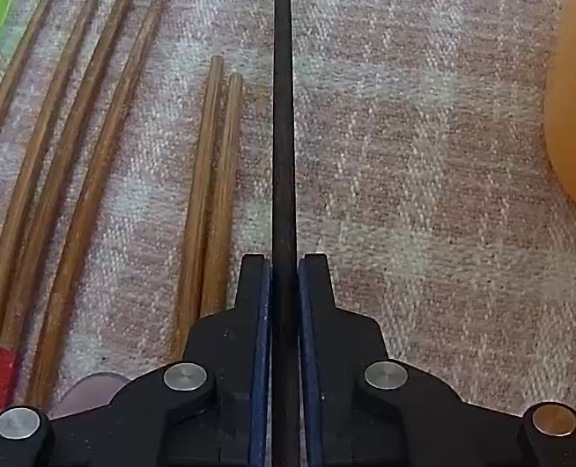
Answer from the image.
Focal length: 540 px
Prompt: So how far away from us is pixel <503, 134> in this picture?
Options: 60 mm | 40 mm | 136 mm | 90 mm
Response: 136 mm

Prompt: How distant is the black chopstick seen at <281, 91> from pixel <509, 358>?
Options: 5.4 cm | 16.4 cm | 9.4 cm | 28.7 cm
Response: 9.4 cm

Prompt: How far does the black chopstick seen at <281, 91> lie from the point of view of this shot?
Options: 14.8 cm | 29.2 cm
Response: 14.8 cm

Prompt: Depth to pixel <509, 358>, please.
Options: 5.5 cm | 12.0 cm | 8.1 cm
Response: 12.0 cm

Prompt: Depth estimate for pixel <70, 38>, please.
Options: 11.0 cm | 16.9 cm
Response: 16.9 cm

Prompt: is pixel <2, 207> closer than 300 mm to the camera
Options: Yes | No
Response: Yes

